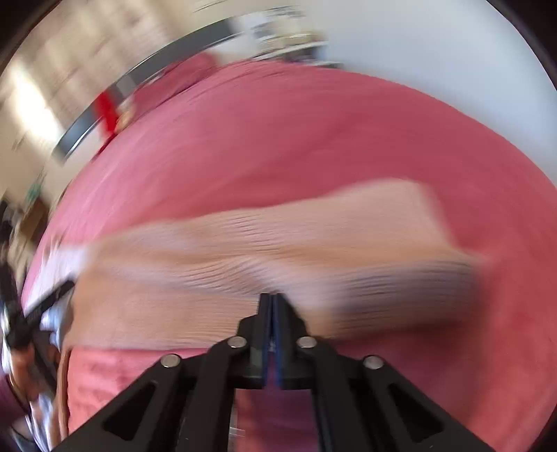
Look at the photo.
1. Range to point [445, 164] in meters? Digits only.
0.158
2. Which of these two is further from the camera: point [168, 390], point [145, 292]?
point [145, 292]
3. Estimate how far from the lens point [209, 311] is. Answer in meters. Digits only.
0.120
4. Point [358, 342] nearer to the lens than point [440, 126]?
yep
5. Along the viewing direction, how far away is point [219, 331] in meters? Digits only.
0.111
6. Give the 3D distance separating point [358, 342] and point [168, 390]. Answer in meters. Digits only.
0.094
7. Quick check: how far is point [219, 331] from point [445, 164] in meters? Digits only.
0.246
